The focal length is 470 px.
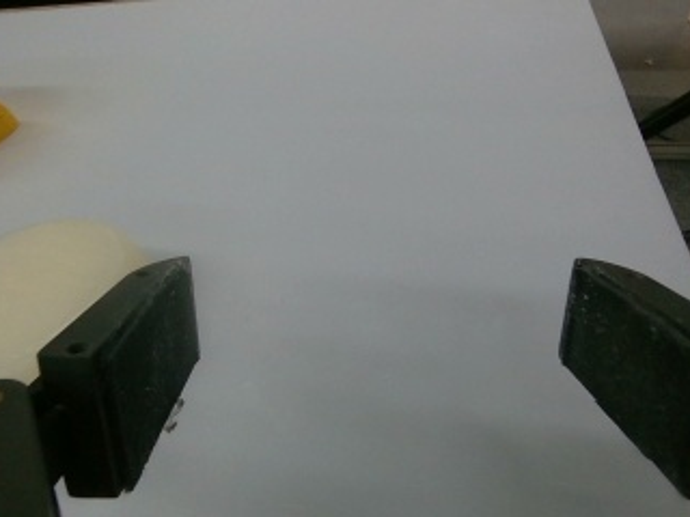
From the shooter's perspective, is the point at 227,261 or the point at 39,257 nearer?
the point at 39,257

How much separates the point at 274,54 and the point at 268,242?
175 millimetres

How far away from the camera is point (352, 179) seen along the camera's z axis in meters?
0.195

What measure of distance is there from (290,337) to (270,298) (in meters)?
0.018

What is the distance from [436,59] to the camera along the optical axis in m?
0.261

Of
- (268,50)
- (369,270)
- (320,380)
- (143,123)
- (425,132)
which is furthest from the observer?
(268,50)

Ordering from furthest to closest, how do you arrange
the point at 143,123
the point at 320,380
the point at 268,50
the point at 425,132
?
the point at 268,50 → the point at 143,123 → the point at 425,132 → the point at 320,380

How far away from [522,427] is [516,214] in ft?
0.260

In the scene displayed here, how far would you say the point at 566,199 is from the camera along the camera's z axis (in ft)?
0.557

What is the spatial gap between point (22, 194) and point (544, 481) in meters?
0.245

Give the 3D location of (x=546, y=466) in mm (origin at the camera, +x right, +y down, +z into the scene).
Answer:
(47, 49, 109)

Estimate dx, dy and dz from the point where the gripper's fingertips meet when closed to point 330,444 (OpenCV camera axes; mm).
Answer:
(-12, 41, 7)

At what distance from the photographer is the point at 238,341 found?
0.146 metres

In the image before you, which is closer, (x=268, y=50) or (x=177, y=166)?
(x=177, y=166)

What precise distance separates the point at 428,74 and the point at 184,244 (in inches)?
6.20

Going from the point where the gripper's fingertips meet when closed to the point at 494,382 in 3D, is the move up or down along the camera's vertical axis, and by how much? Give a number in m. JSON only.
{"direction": "down", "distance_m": 0.027}

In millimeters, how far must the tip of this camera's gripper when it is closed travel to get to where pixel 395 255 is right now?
51

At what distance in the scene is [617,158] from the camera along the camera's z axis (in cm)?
18.2

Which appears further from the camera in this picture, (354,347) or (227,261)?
(227,261)

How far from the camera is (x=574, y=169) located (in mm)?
181

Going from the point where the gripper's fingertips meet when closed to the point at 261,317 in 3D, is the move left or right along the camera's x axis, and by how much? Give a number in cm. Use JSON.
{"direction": "left", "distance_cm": 3.5}

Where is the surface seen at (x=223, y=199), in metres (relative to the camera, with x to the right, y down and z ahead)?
(-0.051, -0.025, 0.197)

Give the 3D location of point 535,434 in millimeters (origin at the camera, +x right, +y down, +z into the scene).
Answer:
(47, 43, 115)

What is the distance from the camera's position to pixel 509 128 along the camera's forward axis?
0.673ft

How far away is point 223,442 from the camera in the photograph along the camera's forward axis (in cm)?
12.4

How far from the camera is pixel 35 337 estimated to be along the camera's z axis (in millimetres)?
116

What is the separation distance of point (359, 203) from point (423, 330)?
6.4 cm
